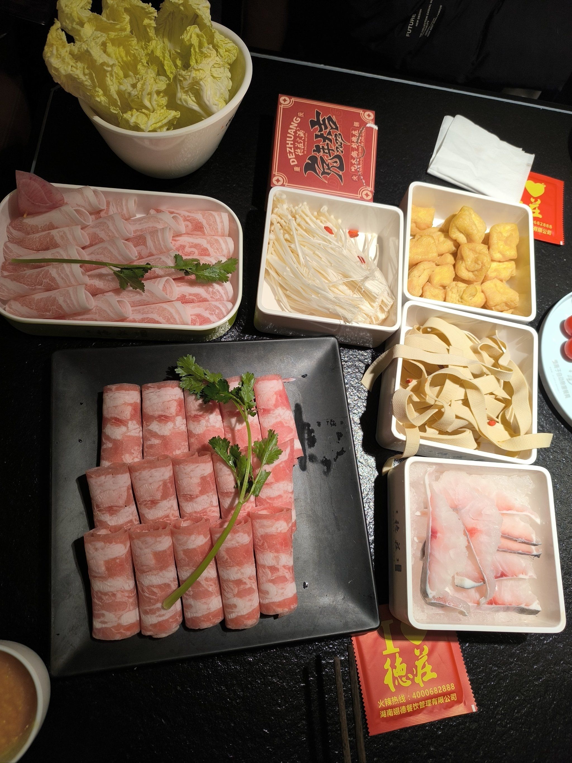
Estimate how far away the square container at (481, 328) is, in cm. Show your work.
Edge pixels: (457, 311), (457, 459)
True size ≈ 15.0 cm
Apparent size = 459 − 311 = 148 px
Focal length ≈ 510 px
Depth = focal length × true size ÷ apparent size = 510 × 15.0 ÷ 148 = 51.7 cm
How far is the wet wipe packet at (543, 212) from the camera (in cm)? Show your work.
Edge pixels: (542, 174), (542, 240)
True size ≈ 8.2 cm
Apparent size = 240 − 174 = 66 px
Depth = focal length × true size ÷ apparent size = 510 × 8.2 ÷ 66 = 63.4 cm
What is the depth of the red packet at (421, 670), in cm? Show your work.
Edge pixels: (384, 605), (413, 725)
True size ≈ 11.1 cm
Apparent size = √((413 − 384)² + (725 − 605)²) = 123 px
Depth = focal length × true size ÷ apparent size = 510 × 11.1 ÷ 123 = 46.0 cm
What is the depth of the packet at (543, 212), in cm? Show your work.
Edge pixels: (543, 174), (543, 241)
True size ≈ 8.2 cm
Apparent size = 241 − 174 = 67 px
Depth = focal length × true size ÷ apparent size = 510 × 8.2 ÷ 67 = 62.4 cm
